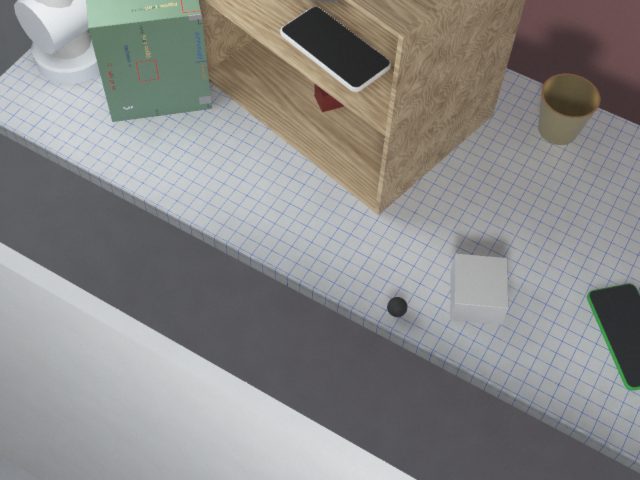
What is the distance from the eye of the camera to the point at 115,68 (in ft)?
4.474

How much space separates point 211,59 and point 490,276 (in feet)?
1.919

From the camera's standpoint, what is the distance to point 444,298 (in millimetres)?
1305

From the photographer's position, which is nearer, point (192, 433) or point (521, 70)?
point (192, 433)

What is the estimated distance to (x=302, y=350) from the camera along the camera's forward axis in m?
2.261

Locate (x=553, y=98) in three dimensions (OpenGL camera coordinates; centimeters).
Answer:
(37.0, 22.4, -146.2)

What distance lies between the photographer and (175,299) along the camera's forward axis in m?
2.328

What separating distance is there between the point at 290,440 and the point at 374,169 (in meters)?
0.598

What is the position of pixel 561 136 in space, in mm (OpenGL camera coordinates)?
(376, 161, -1435)

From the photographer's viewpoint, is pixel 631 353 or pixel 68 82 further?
pixel 68 82

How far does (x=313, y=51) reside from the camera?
1287mm

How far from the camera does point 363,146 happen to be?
1439 millimetres

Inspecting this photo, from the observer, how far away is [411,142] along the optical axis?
1.294 meters

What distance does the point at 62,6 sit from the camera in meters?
1.399

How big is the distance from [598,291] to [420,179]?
0.312m

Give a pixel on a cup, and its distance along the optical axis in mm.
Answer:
(568,102), 1467 mm

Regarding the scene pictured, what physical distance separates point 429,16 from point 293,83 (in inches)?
17.89

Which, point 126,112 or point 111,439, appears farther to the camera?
point 126,112
